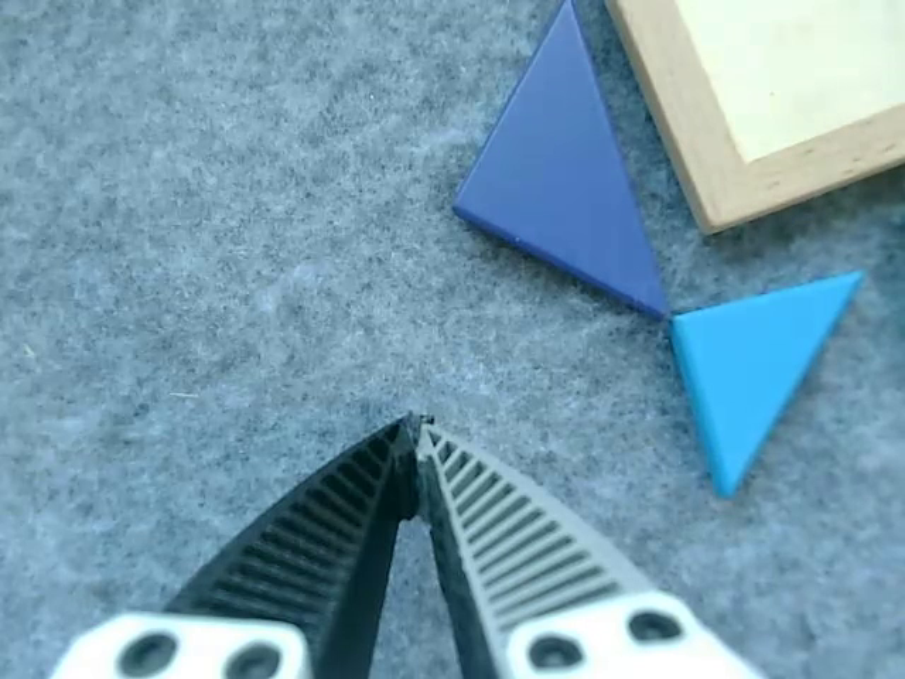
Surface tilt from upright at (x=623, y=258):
89°
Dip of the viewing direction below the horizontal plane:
79°
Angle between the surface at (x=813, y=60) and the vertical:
87°
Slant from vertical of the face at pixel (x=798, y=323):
89°
